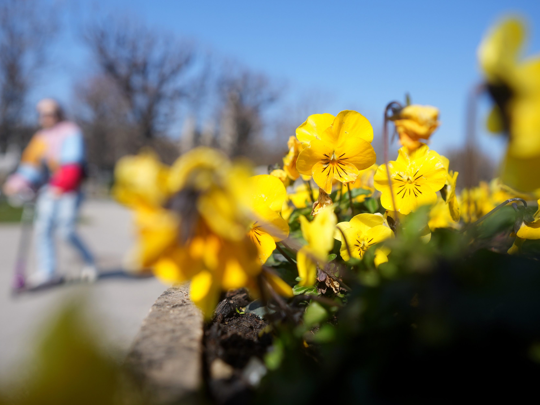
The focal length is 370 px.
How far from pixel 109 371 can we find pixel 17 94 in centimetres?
2056

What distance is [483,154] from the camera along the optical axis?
3.07 m

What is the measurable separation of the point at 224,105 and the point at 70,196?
62.9 ft

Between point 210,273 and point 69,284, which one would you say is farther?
point 69,284

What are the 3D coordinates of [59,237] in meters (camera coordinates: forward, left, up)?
(6.97, 3.97, -0.67)

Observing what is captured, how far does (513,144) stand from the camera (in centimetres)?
40

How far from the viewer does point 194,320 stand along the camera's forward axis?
754mm

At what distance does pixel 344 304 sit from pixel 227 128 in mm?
22831

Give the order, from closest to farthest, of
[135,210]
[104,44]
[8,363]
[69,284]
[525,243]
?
[135,210] → [525,243] → [8,363] → [69,284] → [104,44]

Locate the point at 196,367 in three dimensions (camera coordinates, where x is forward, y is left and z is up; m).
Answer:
(0.55, 0.11, -0.24)

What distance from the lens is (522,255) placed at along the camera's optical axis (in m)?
0.61

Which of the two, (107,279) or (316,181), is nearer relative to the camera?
(316,181)

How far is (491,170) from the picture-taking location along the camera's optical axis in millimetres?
7483

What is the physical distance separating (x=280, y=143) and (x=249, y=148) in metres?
2.45

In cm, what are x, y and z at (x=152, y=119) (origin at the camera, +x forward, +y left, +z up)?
(2017, 635, 450)

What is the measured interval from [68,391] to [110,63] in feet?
68.4

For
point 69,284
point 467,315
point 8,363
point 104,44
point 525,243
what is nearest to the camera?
point 467,315

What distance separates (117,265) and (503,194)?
4.91m

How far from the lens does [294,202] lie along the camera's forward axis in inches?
49.2

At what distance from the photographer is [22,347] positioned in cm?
38

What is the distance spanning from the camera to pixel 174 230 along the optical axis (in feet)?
1.39

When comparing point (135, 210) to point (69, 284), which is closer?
point (135, 210)

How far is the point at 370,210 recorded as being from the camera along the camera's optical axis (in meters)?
1.08
